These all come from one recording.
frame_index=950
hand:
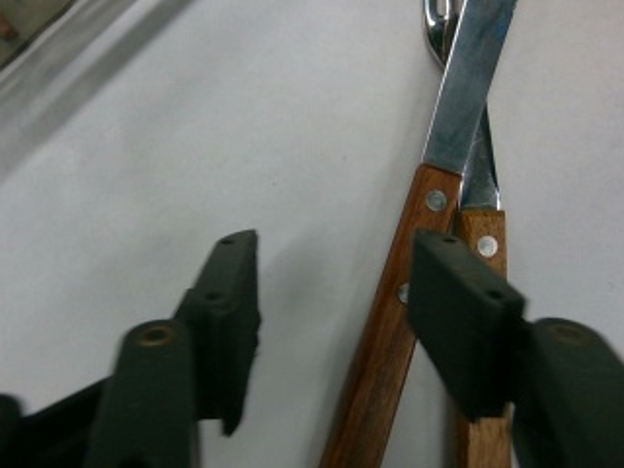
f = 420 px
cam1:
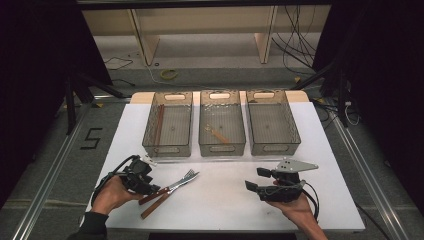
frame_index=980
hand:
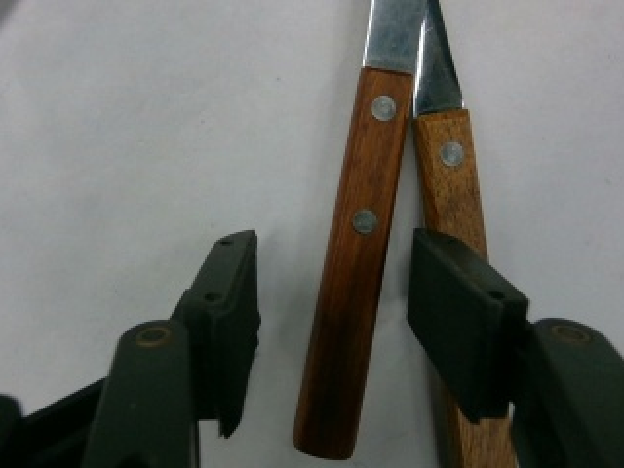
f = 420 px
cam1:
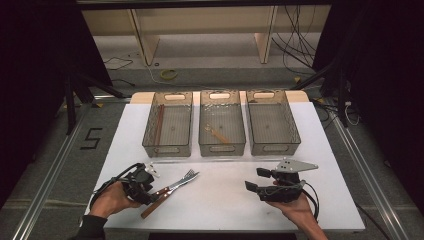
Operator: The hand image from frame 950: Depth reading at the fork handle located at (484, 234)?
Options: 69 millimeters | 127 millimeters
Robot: 127 millimeters
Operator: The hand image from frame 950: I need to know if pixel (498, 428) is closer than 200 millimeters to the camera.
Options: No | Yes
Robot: Yes
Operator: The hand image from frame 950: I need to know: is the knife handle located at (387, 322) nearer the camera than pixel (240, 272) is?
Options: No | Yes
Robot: No
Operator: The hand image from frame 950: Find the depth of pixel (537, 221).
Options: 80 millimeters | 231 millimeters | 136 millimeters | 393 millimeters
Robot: 136 millimeters
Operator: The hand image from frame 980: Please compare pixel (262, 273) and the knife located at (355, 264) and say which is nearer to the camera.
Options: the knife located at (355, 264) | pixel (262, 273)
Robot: the knife located at (355, 264)
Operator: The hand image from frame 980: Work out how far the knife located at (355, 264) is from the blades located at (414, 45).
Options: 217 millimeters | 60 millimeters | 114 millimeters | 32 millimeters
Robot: 60 millimeters
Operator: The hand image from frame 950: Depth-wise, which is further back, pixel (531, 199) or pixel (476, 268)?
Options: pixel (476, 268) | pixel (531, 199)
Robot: pixel (531, 199)
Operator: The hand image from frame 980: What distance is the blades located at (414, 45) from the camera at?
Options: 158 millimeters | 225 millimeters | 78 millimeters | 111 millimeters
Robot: 111 millimeters
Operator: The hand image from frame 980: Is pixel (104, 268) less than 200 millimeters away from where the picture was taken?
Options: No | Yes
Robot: Yes
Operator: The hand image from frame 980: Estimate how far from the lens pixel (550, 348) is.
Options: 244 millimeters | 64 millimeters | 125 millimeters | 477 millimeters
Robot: 64 millimeters
